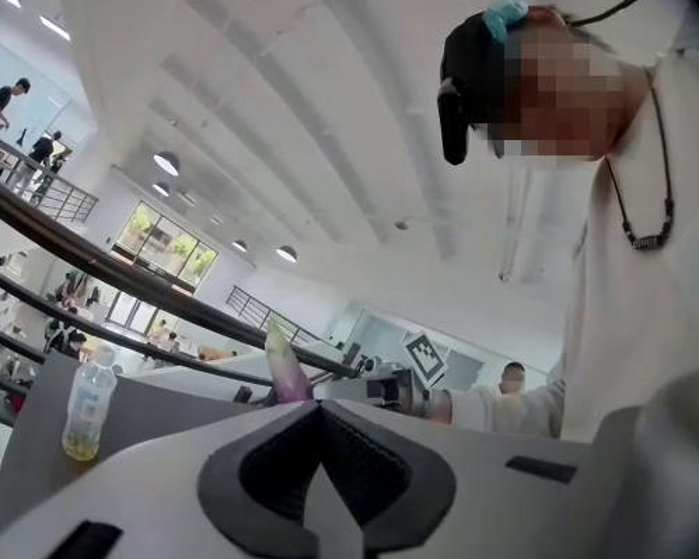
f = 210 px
> Next: the eggplant located at (283,367) or the surface at (178,223), which is closer to the camera?
eggplant located at (283,367)
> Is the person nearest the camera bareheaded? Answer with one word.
No
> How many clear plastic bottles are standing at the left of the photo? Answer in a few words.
Just one bottle.
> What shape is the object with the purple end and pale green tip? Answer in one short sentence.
It is long and narrows to a point at its tip.
> What depth does the camera see the surface at (462,278) at in m?
3.88
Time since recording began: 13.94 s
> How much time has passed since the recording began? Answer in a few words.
13.94 s
> Give the range difference of the surface at (469,292) relative to the surface at (514,247). [m]
1.13
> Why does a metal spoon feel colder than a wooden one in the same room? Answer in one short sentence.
Metal conducts heat away from your hand faster than wood does.
